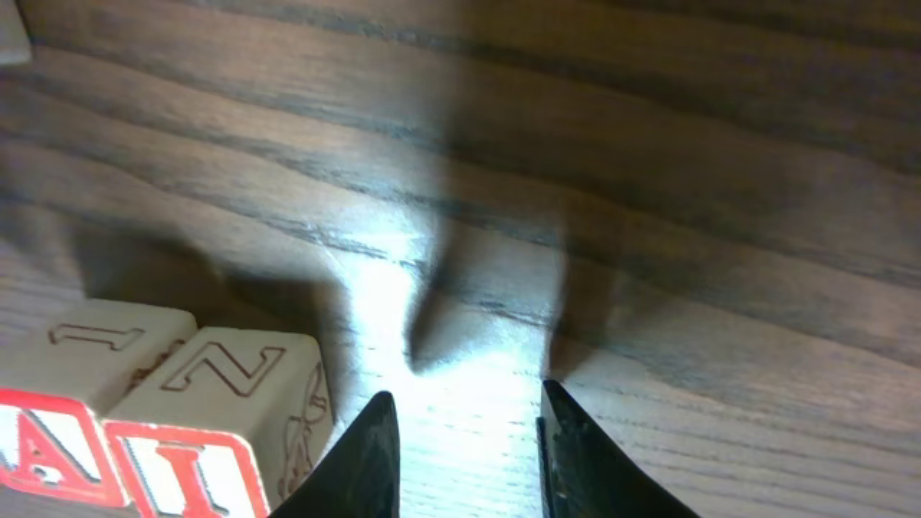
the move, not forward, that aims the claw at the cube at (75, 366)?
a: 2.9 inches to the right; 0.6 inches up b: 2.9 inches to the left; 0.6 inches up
b

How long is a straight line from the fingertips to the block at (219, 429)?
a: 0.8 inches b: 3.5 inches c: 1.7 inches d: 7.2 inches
c

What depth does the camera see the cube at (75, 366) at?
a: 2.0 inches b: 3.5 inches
b

